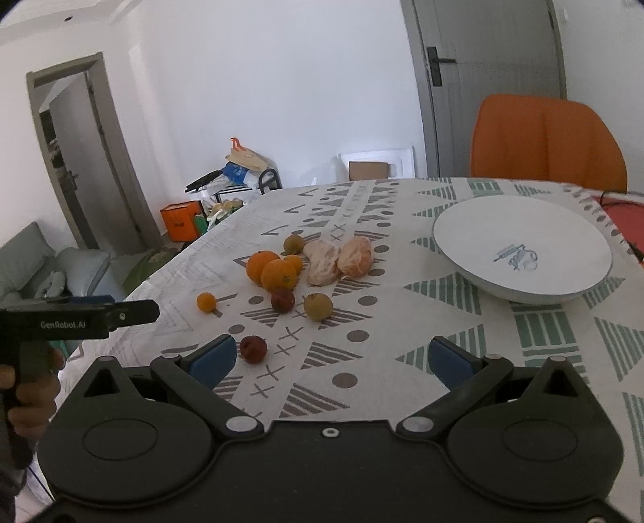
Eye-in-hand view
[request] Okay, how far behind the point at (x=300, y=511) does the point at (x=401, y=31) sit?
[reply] Approximately 1.19 m.
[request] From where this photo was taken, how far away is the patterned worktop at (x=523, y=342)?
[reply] Approximately 0.20 m.
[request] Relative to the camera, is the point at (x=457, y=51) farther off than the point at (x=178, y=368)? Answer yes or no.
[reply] Yes.
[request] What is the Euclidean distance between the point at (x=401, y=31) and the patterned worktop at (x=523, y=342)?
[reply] Approximately 1.70 m.
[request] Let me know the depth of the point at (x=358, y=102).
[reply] Approximately 1.56 m.
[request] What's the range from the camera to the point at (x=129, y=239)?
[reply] Approximately 2.54 m.
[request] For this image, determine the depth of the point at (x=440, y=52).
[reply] Approximately 1.22 m.
